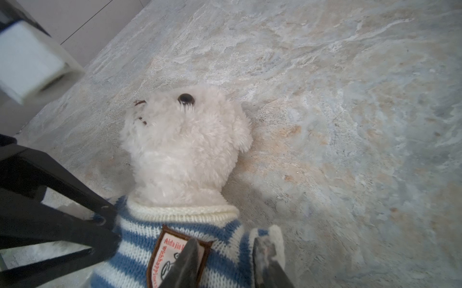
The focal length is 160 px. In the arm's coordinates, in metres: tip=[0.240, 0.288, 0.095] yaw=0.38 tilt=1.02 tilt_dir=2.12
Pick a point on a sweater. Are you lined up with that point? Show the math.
Sweater: at (210, 223)
Spot straight below the gripper: (221, 248)
Offset right in the picture: about -0.009 m
Offset up in the picture: about 0.013 m
Picture right, in the arm's axes = (cos(yaw), sin(yaw)) = (cos(0.38), sin(0.38)) = (0.929, 0.371)
Picture up, in the arm's axes = (-sin(yaw), cos(yaw)) = (-0.371, 0.929)
Move = offset right * picture right + offset up * picture up = -0.009 * (0.929, 0.371) + 0.013 * (-0.371, 0.929) = (-0.013, 0.009) m
Target = tip + move = (0.240, 0.288) + (-0.013, 0.009) = (0.227, 0.297) m
Length of the move = sqrt((-0.013)^2 + 0.009^2) = 0.016 m
Lined up (within 0.02 m)? 0.016 < 0.02, so yes
